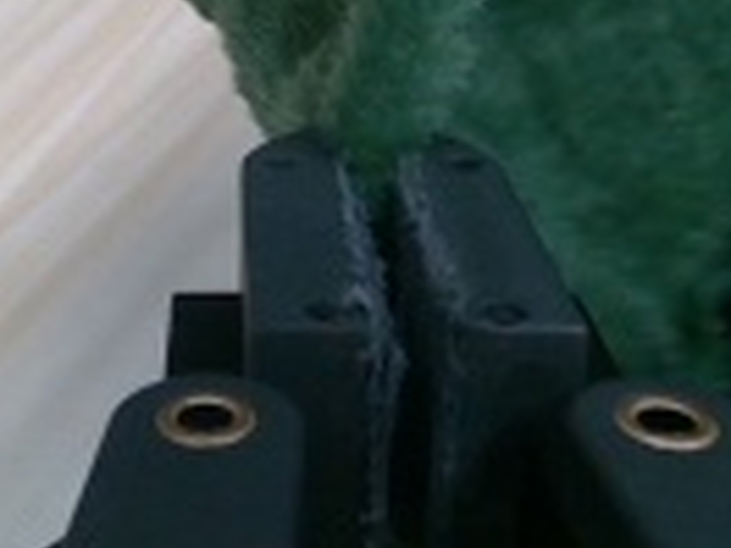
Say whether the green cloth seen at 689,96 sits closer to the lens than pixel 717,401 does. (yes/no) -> no
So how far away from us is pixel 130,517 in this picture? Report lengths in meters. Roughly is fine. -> 0.06 meters, roughly.
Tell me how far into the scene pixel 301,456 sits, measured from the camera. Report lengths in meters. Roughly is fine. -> Close to 0.07 meters.
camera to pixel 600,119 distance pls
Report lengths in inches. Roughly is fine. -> The depth is 7 inches.
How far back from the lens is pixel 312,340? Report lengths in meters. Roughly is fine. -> It's about 0.08 meters away.
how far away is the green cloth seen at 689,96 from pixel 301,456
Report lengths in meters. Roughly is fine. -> Just about 0.12 meters.
